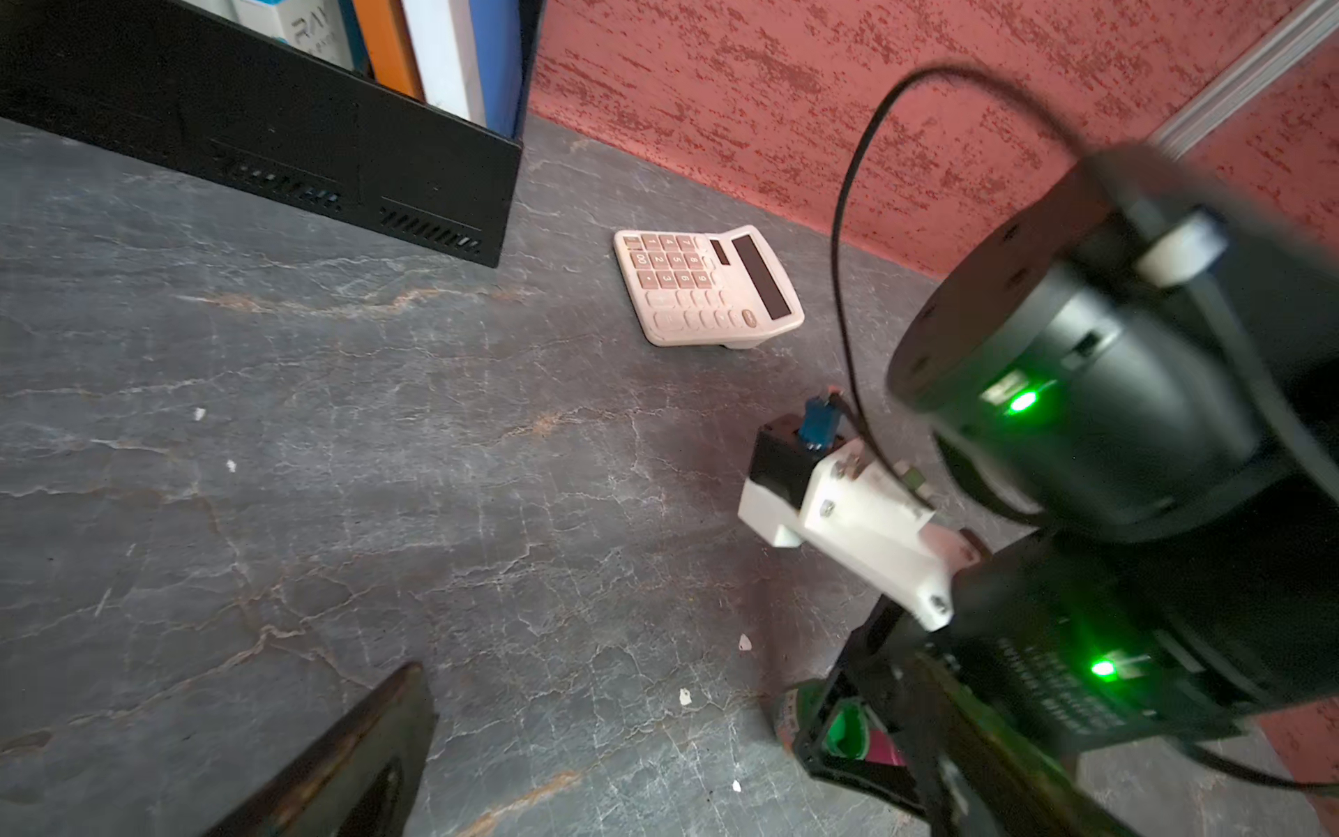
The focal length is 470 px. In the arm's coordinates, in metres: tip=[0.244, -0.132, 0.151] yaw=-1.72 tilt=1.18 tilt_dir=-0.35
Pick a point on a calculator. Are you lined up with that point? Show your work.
Calculator: at (708, 286)
Where the gripper would land, going straight down: (514, 748)
Error right in the image ~ 0.099 m
Error up in the image ~ 0.312 m
Image right, in the arm's axes = (cos(yaw), sin(yaw)) = (cos(-1.72), sin(-1.72)) = (-0.149, -0.989)
Image up, in the arm's axes = (-sin(yaw), cos(yaw)) = (0.989, -0.149)
Move = error right * image right + error up * image up = 0.099 * (-0.149, -0.989) + 0.312 * (0.989, -0.149) = (0.294, -0.144) m
Goal = tip + move = (0.244, -0.132) + (0.294, -0.144) = (0.538, -0.276) m
Distance to move = sqrt(0.294**2 + (-0.144)**2) = 0.327 m
Lined up (within 0.02 m)? 0.327 >= 0.02, so no
